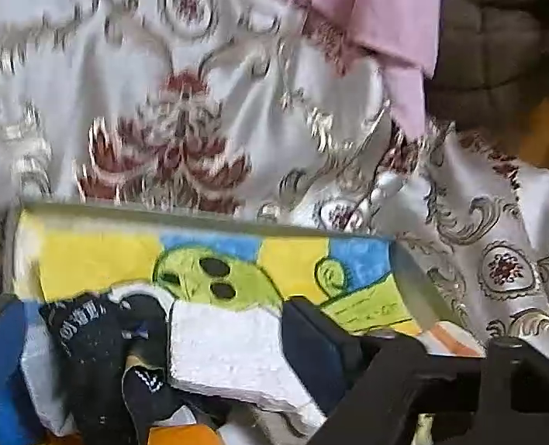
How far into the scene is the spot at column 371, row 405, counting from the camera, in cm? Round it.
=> 8
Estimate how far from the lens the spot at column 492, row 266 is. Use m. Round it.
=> 0.57
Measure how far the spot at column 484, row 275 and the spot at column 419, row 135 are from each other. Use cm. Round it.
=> 22
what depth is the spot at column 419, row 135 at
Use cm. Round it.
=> 73
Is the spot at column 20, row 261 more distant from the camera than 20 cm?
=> Yes
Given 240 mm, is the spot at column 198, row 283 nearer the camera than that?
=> No
